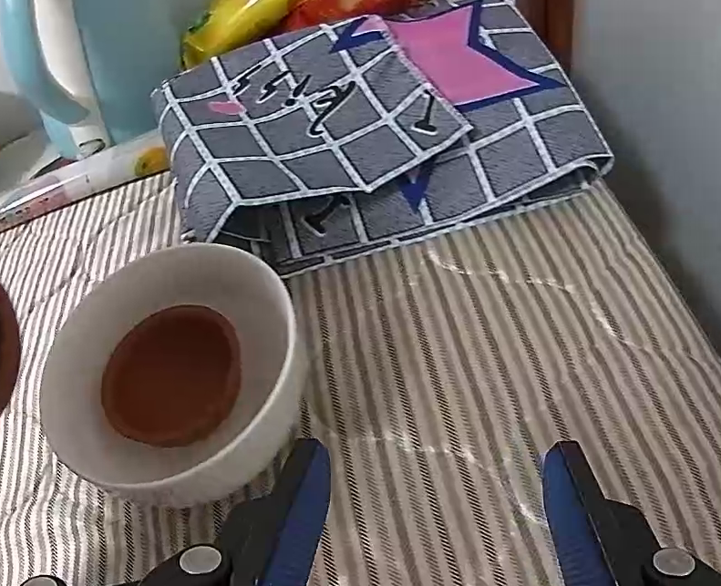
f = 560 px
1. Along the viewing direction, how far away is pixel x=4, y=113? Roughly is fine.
52 cm
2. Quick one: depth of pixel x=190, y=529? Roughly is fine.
23 cm
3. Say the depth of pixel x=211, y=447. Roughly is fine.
23 cm
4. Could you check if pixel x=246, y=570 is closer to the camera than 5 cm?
nope
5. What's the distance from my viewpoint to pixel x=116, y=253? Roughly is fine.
36 cm
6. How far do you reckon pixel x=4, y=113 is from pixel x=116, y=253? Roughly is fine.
34 cm
